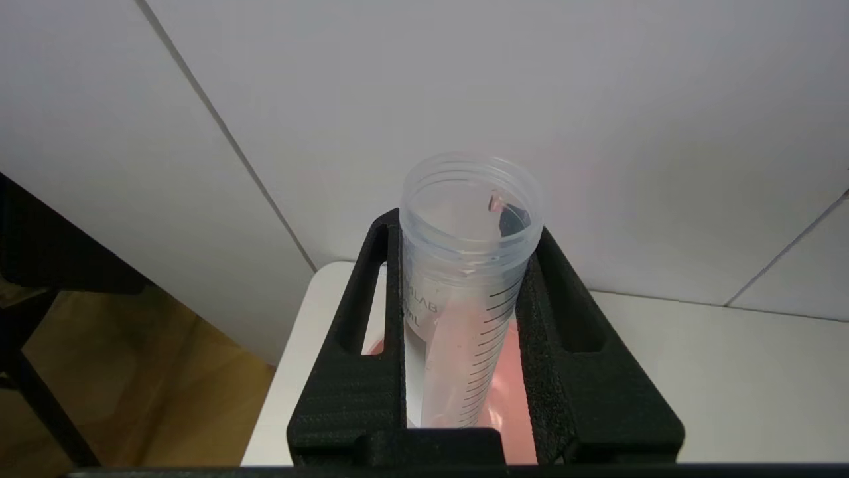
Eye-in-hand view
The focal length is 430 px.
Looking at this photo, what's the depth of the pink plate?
13 inches

